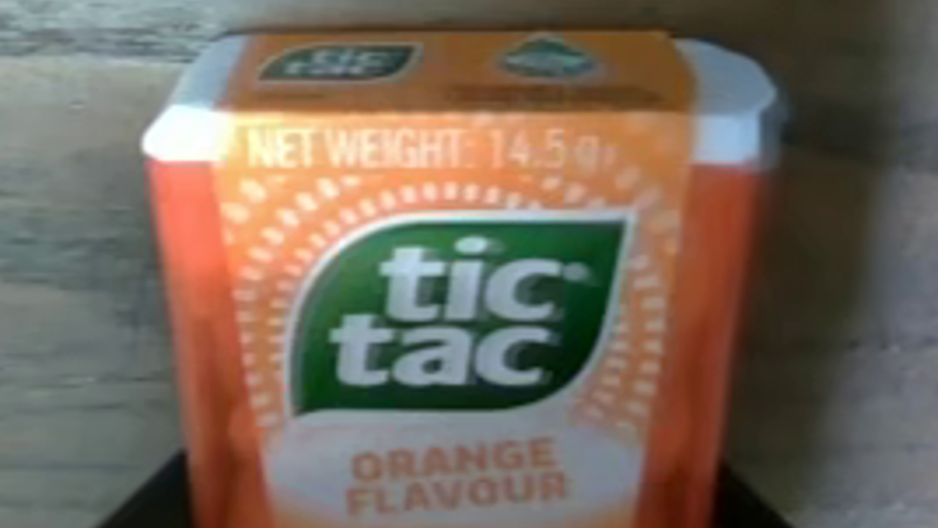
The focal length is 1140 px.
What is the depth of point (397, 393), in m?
0.07
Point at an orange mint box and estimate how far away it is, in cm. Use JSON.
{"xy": [463, 197], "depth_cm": 6.7}
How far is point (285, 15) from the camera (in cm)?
8.1
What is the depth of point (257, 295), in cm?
6.9
